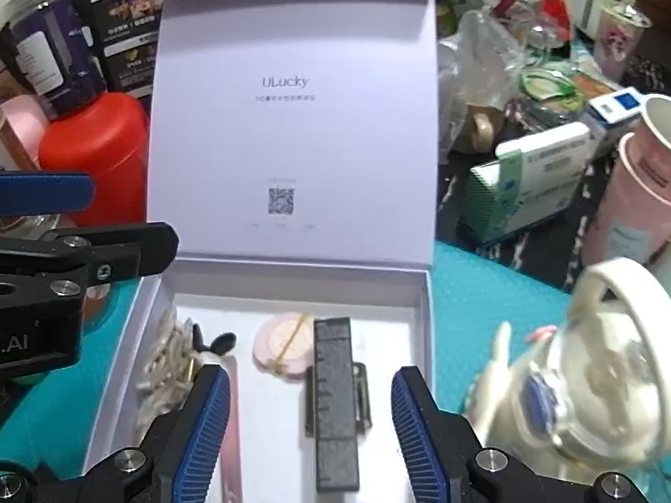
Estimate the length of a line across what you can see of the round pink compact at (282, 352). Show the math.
Actual span ≈ 5.0 cm
Edges: (281, 377), (284, 314)
Span in the image = √((284 - 281)² + (377 - 314)²) = 63 px
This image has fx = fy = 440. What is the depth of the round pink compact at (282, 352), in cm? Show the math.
Distance from the camera = focal length · actual span / span in the image = 440 · 5.0 / 63 = 34.9 cm
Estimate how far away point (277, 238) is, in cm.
31.7
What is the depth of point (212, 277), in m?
0.347
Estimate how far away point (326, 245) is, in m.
0.312
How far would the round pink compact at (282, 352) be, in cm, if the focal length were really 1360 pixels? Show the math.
Distance from the camera = focal length · actual span / span in the image = 1360 · 5.0 / 63 = 107.9 cm
